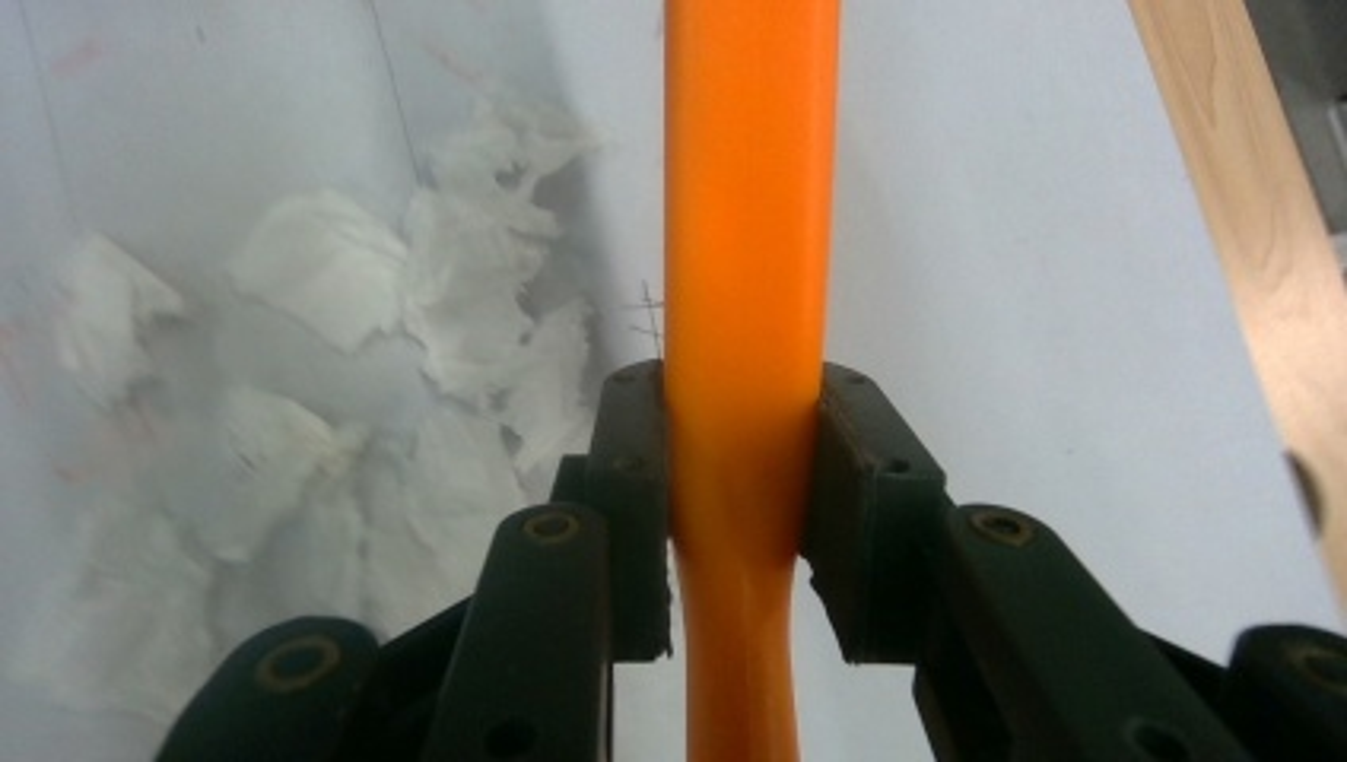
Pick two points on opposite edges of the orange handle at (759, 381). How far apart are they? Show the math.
Physical size: about 2.0 cm
Edge pixels: (668, 381), (818, 381)
Apparent size = 818 - 668 = 150 px
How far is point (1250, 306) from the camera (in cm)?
31.1
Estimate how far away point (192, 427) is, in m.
0.187
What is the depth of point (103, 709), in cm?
17.3
